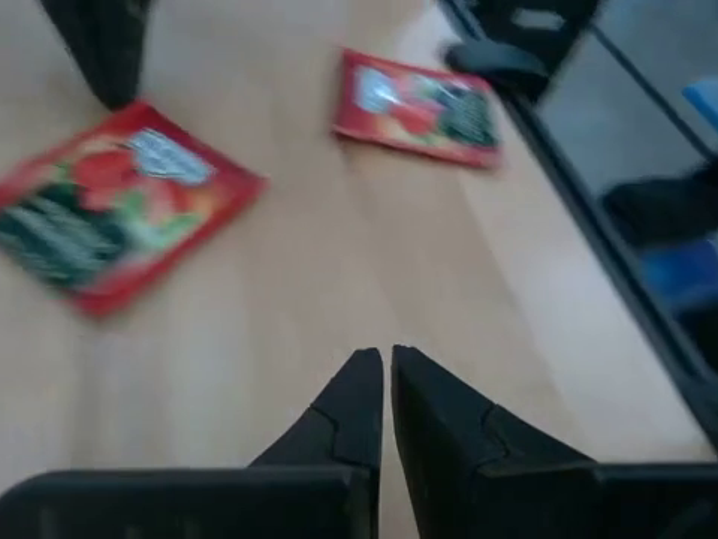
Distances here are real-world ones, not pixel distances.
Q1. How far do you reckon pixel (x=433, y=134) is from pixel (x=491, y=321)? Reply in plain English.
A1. Best guess: 9.1 cm.

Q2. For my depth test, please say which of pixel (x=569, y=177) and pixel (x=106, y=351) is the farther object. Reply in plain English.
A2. Pixel (x=569, y=177).

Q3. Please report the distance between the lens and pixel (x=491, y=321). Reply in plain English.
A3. 16.6 cm, roughly.

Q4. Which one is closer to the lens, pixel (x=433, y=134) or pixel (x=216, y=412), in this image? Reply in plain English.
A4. It's pixel (x=216, y=412).

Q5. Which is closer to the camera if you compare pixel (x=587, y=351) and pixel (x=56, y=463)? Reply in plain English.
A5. That's pixel (x=56, y=463).

